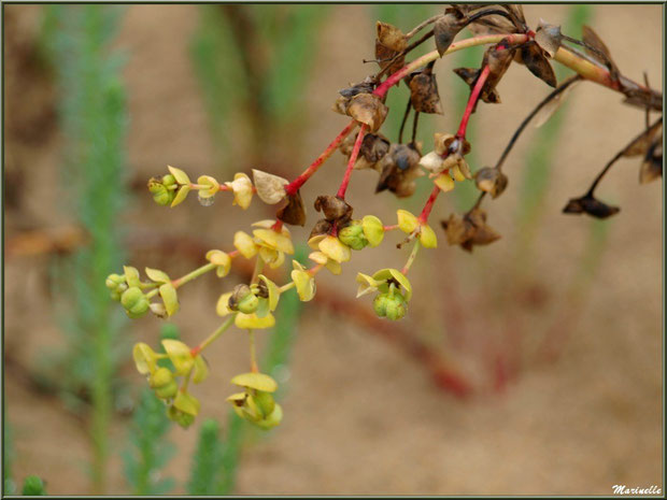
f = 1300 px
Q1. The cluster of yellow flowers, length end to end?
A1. Maybe 52 mm.

